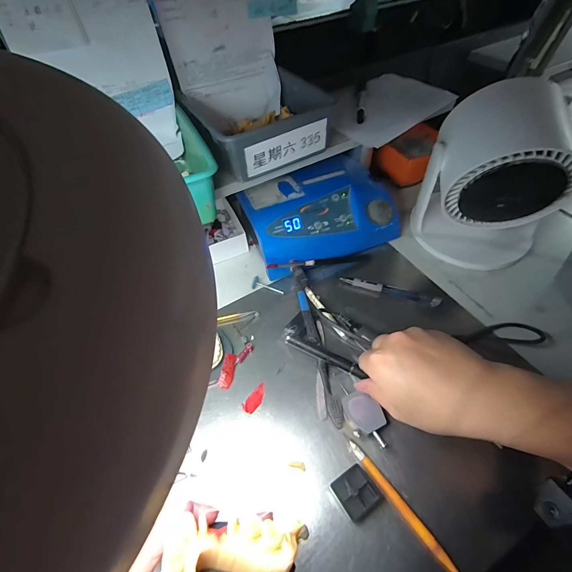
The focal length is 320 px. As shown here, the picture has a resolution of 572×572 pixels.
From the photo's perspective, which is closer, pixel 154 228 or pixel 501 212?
pixel 154 228

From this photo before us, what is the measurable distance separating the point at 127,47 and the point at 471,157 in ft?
1.40

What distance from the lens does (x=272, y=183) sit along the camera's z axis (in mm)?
485

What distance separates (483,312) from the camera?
16.64 inches

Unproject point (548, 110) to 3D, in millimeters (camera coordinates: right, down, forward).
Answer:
(304, -203, 373)

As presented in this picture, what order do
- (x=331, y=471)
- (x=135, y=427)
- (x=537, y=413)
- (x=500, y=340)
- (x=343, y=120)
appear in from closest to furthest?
1. (x=135, y=427)
2. (x=537, y=413)
3. (x=331, y=471)
4. (x=500, y=340)
5. (x=343, y=120)

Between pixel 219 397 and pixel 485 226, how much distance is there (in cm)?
43.3

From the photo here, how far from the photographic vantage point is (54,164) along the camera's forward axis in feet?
0.32

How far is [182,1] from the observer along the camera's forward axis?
39.4 cm

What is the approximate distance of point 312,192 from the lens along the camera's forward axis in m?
0.47

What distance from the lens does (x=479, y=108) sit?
0.39 m

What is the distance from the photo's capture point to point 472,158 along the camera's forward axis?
403 mm

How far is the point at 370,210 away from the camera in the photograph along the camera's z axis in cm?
48.1

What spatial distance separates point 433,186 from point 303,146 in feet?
0.64

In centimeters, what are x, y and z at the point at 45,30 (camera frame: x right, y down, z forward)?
(-24.8, -26.4, 33.2)

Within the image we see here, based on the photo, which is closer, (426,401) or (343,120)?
(426,401)

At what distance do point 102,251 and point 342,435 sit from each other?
314mm

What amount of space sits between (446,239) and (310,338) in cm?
26.2

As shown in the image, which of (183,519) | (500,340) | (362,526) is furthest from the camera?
(500,340)

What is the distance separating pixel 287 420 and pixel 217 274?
0.23 meters

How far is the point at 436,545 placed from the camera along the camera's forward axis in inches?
10.61

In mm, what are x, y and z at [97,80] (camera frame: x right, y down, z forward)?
(-208, -227, 355)

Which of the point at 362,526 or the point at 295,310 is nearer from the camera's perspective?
the point at 362,526
